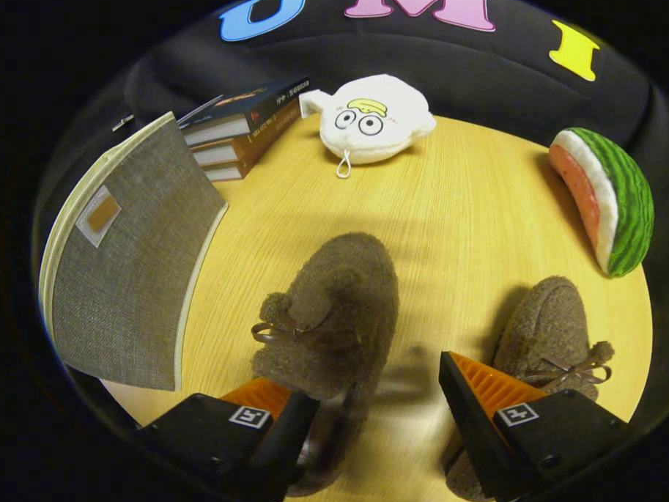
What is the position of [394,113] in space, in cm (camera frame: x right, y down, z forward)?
(6.6, -20.7, 25.9)

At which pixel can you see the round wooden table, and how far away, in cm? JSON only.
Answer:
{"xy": [469, 209], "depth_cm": 25.2}

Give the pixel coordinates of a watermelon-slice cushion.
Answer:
[607,198]

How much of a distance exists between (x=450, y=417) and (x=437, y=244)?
0.190 meters

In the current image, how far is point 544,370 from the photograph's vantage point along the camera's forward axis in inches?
3.63

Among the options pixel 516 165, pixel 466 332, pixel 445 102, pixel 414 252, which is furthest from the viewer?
pixel 445 102

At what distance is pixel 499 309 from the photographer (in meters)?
0.173

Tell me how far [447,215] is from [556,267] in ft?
0.491

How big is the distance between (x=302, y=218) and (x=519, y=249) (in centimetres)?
25.2

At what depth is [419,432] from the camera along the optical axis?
0.126 m

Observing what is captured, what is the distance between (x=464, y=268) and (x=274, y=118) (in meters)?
0.404

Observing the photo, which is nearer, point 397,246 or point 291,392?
point 291,392

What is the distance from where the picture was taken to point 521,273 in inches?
7.40

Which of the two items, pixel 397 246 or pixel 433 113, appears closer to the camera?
pixel 397 246

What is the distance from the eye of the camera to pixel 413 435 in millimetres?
125

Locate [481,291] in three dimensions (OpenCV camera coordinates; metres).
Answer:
(0.133, 0.042, 0.188)

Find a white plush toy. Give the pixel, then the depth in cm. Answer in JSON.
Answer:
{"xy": [373, 120], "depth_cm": 25.9}

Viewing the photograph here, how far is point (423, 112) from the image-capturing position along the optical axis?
274 mm

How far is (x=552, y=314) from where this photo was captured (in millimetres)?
115

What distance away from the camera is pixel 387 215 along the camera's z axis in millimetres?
264

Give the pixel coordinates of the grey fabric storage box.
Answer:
[123, 282]
